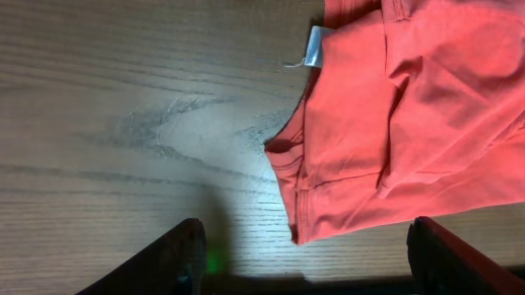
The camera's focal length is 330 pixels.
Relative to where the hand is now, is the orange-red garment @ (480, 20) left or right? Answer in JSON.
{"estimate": "right"}
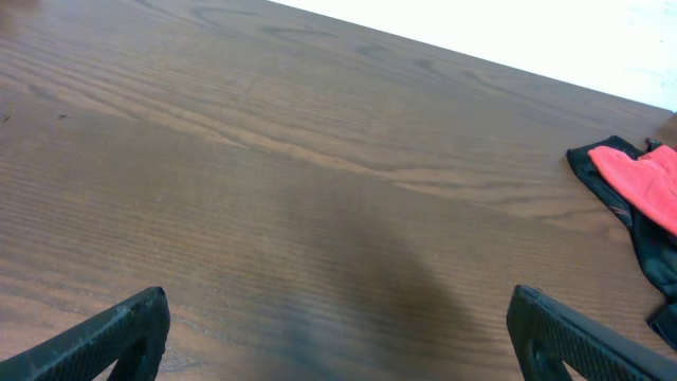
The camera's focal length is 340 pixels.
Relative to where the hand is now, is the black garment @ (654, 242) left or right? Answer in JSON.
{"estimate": "right"}
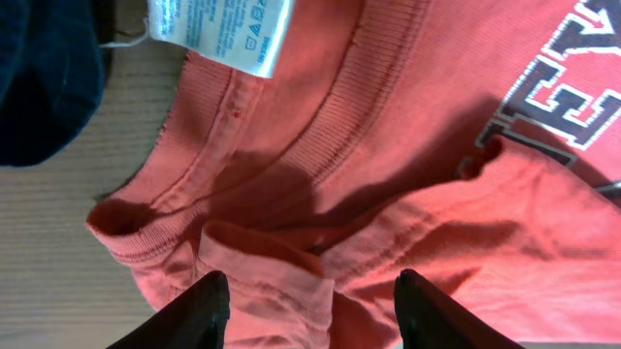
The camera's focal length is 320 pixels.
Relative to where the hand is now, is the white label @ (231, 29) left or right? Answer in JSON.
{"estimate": "left"}
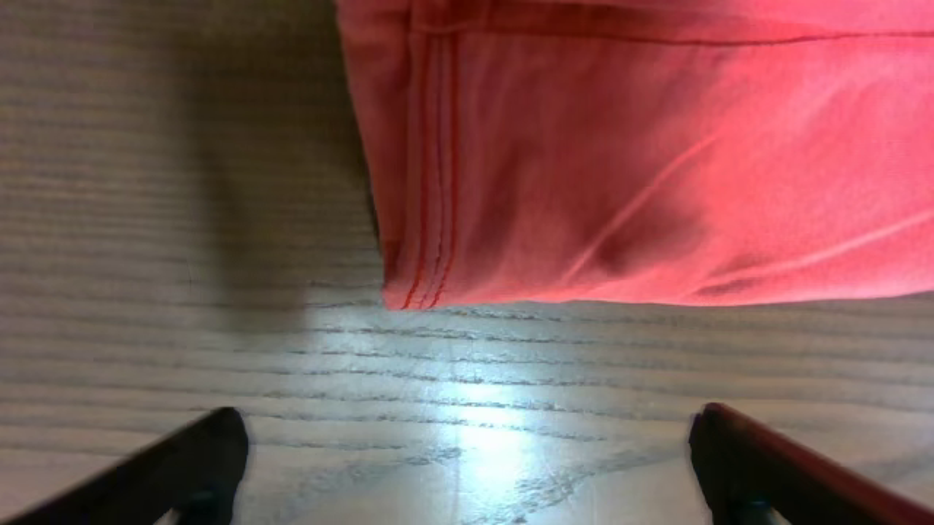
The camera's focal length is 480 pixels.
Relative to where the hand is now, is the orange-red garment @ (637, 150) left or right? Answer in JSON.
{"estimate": "right"}
